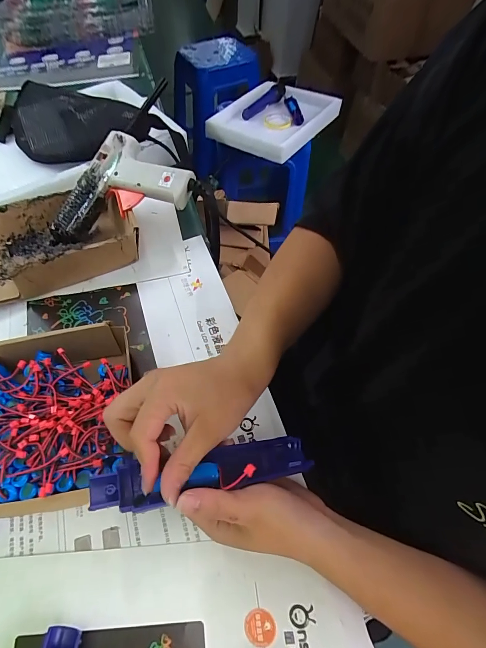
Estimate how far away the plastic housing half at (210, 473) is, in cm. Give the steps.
Edges: (89, 490), (312, 461)
True span ≈ 17.1 cm
Apparent span = √((312 - 89)² + (490 - 461)²) = 225 px
Focal length ≈ 340 px
Distance = focal length × true span / apparent span = 340 × 17.1 / 225 = 25.8 cm
